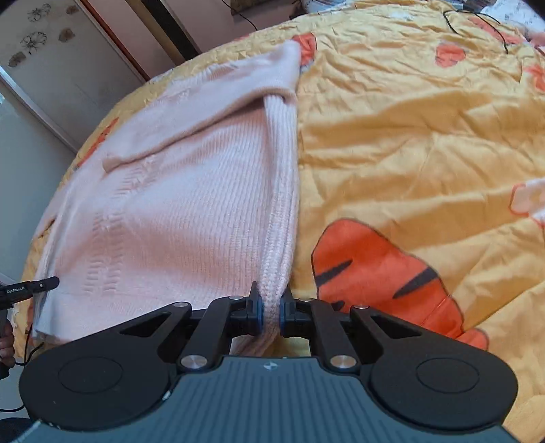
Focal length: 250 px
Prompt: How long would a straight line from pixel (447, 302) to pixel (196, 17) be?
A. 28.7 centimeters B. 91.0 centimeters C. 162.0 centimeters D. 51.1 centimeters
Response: C

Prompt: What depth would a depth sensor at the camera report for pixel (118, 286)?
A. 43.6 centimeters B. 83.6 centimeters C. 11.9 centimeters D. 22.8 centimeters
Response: D

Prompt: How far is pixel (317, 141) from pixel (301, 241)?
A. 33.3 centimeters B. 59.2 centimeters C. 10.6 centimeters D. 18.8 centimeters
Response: C

